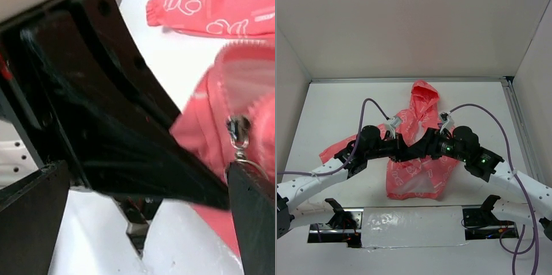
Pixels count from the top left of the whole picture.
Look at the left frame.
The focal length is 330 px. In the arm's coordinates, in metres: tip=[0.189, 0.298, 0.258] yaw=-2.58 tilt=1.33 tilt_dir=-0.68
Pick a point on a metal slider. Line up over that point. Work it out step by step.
Metal slider: pixel (237, 131)
Where the gripper would land: (181, 172)
Offset right in the picture ≈ 0.034 m
Offset up in the picture ≈ 0.014 m
Picture right, in the arm's axes = (cos(yaw), sin(yaw)) = (cos(-2.58), sin(-2.58)) = (-0.846, -0.533)
Picture up, in the arm's axes = (-sin(yaw), cos(yaw)) = (0.533, -0.846)
Move = offset right * picture right + offset up * picture up = 0.034 * (-0.846, -0.533) + 0.014 * (0.533, -0.846) = (-0.021, -0.030) m
Target = tip + move = (0.189, 0.298) + (-0.021, -0.030) = (0.168, 0.268) m
Length of the move = sqrt((-0.021)^2 + (-0.030)^2) = 0.037 m
Already lined up (within 0.02 m)? 0.037 >= 0.02, so no
